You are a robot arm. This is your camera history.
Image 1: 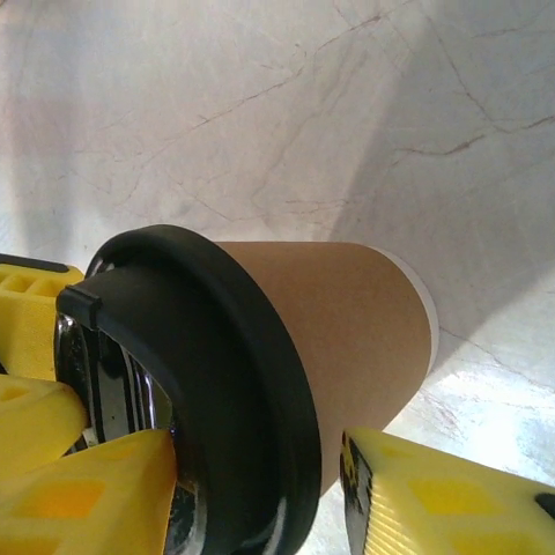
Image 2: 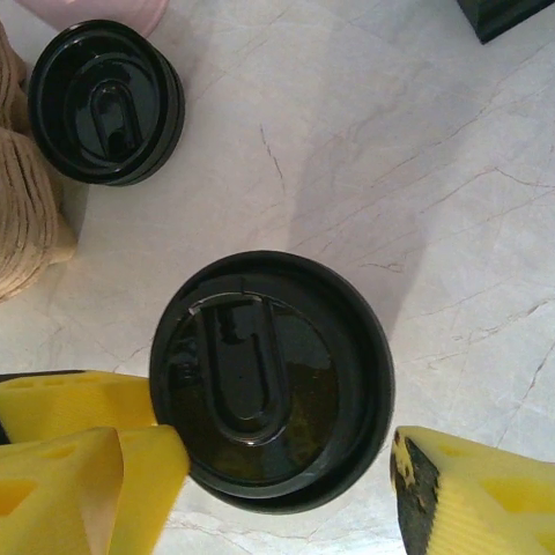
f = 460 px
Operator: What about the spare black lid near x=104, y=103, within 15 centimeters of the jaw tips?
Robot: nope
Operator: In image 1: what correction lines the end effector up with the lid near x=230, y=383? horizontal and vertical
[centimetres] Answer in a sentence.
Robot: That's 0.5 centimeters to the left and 1.7 centimeters up.
